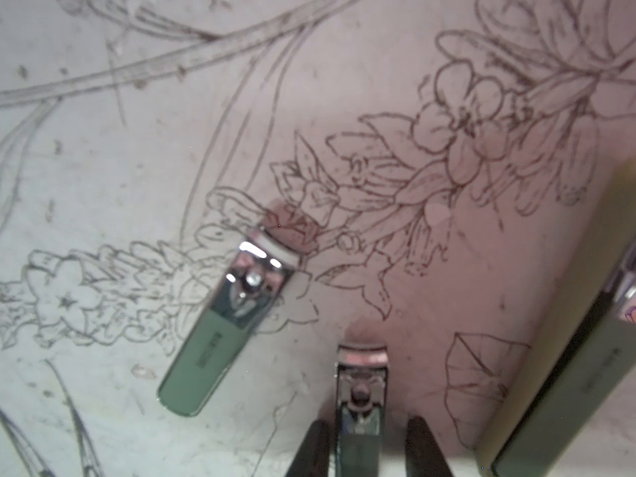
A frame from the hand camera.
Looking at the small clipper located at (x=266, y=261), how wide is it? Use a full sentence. From the image, the width of the small clipper located at (x=266, y=261) is estimated at 11 mm.
